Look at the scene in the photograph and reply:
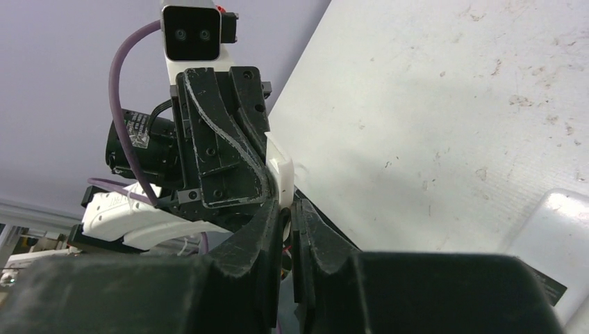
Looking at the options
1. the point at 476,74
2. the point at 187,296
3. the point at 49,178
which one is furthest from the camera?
the point at 49,178

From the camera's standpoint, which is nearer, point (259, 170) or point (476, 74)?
point (259, 170)

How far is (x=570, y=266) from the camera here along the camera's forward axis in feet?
0.70

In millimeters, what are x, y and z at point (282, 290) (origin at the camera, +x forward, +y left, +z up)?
(461, 15, -190)

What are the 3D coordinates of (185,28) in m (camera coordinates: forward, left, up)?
(0.223, 0.080, 0.102)

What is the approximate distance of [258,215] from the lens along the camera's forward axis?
11.6 cm

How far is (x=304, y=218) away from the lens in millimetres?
113

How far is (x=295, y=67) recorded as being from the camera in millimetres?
674

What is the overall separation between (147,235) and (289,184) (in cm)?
37.4

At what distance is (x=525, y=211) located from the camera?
26.1 centimetres

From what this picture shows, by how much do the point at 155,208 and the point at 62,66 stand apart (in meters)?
0.36

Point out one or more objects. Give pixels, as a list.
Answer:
- battery (285,213)

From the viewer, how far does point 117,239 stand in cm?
46.4

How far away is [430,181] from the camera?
338mm

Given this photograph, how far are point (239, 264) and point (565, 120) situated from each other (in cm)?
32.3

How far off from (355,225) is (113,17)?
52.4 cm

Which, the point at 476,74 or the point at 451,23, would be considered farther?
the point at 451,23

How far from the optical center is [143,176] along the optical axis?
27.8 cm
